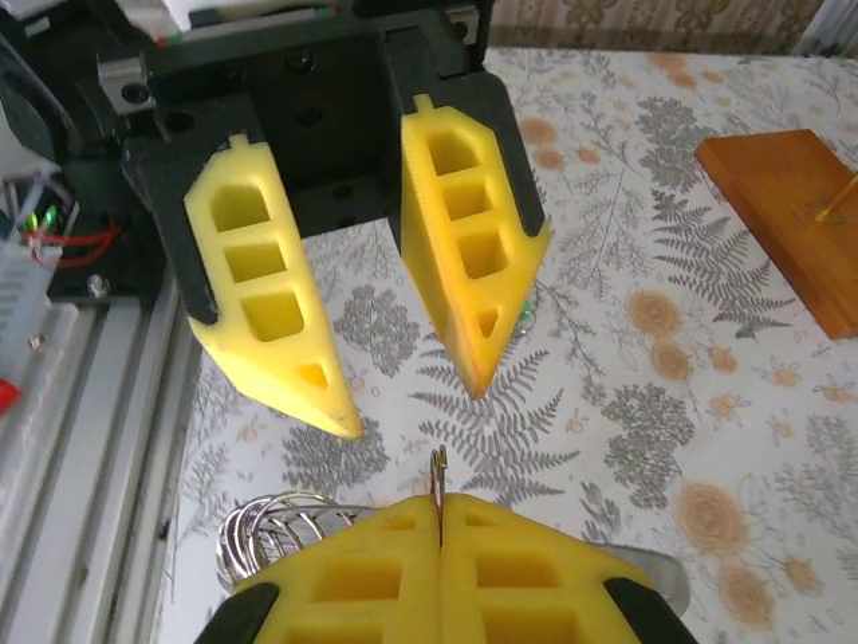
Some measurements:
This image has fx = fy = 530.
The thin straight metal strip at column 121, row 472, left or right of the fingertips, and how much? Round it.
Left by 0.18 metres.
What is the distance between the camera and the thin straight metal strip at column 121, row 472? Round it.
0.30 metres.
